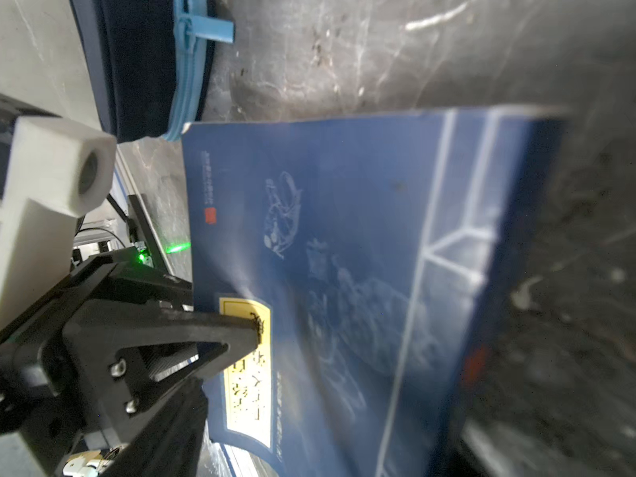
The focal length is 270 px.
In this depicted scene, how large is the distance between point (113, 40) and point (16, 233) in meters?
0.08

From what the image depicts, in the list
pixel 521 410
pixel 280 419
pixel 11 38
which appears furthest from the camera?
pixel 11 38

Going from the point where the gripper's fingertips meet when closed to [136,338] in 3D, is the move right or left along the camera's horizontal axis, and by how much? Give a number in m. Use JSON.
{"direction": "left", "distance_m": 0.074}

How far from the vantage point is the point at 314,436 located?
125mm

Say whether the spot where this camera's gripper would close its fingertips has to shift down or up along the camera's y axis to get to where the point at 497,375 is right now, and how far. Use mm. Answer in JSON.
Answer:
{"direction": "up", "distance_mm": 19}

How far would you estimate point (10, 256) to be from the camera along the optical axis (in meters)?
0.09

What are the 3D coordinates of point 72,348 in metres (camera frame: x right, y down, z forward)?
(-0.100, 0.042, 0.101)

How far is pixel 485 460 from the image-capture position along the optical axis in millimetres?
76

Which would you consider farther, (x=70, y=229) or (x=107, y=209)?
(x=107, y=209)

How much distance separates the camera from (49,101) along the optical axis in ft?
1.26

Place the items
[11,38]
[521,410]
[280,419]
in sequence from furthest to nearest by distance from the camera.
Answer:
[11,38], [280,419], [521,410]

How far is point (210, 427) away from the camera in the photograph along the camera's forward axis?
0.17 metres

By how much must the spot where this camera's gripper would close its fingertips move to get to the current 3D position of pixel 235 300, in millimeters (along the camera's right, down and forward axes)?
(-39, -18, 51)

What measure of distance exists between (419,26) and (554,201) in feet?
0.15

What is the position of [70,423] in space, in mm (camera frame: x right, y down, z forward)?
(-110, 77, 110)

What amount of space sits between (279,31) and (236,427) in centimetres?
19.8

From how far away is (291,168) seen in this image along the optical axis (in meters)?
0.10

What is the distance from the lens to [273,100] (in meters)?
0.11

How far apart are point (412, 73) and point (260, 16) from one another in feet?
0.24

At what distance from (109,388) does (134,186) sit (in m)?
0.31

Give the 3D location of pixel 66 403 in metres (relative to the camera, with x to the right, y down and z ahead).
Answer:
(-0.110, 0.067, 0.107)

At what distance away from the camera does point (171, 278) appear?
0.551 feet

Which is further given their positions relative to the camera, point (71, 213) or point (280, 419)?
point (280, 419)

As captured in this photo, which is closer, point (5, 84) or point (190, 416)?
point (190, 416)

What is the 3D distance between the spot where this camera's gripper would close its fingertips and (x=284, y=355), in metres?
0.04

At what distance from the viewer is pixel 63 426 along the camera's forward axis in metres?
0.11

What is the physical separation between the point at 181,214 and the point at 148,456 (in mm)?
197
